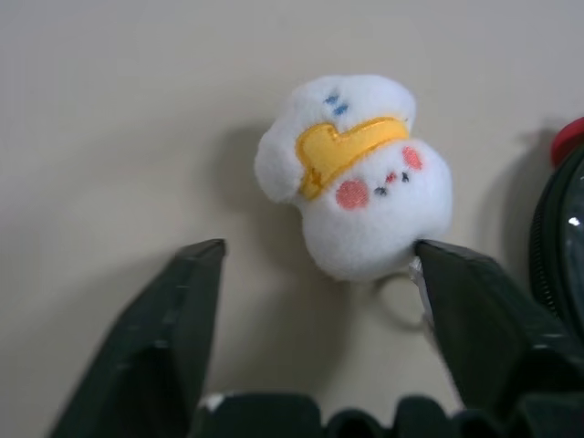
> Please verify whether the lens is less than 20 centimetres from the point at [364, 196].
Yes.
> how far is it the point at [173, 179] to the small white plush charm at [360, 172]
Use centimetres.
Around 6.4 centimetres.
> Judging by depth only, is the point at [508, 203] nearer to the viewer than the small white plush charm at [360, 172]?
No.
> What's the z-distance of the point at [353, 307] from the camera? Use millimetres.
Around 116 millimetres.
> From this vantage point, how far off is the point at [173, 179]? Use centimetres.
Around 12.3 centimetres.
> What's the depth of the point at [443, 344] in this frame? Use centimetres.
Around 8.6 centimetres.
